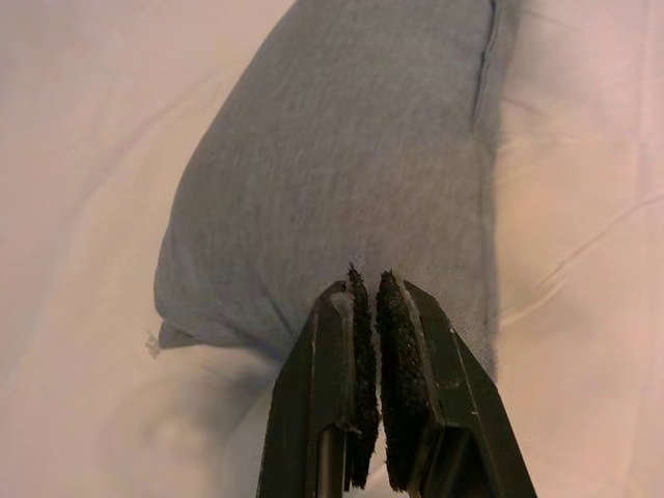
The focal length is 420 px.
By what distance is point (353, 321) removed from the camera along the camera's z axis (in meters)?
0.085

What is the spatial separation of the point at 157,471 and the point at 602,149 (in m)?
0.351

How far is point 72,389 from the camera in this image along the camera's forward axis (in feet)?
1.035

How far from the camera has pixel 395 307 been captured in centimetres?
9.0

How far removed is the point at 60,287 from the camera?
352 mm

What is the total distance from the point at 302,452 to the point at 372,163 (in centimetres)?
10.5

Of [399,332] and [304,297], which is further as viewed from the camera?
[304,297]

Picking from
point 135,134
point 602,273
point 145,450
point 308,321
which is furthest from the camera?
point 135,134

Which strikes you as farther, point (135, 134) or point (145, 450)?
point (135, 134)

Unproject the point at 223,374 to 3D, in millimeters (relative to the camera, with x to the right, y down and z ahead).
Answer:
(-80, 97, 313)

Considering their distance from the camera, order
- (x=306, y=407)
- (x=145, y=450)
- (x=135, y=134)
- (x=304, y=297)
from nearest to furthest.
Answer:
(x=306, y=407) → (x=304, y=297) → (x=145, y=450) → (x=135, y=134)

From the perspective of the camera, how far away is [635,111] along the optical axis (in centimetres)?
24.7

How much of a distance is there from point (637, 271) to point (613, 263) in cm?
1.2

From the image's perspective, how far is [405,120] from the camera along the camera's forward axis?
163 mm

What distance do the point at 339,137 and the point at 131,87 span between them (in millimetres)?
398

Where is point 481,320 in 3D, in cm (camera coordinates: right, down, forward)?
(4.8, 2.4, 13.4)

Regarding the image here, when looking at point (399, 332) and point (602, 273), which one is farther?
point (602, 273)

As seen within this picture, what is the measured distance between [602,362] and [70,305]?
0.374 metres

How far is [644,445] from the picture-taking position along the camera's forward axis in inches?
7.65

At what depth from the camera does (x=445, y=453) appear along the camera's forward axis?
67 millimetres

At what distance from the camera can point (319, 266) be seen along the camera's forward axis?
13.5 cm

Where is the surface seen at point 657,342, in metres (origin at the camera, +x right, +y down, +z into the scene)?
(0.164, 0.050, 0.211)

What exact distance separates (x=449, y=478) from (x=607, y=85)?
0.269 meters
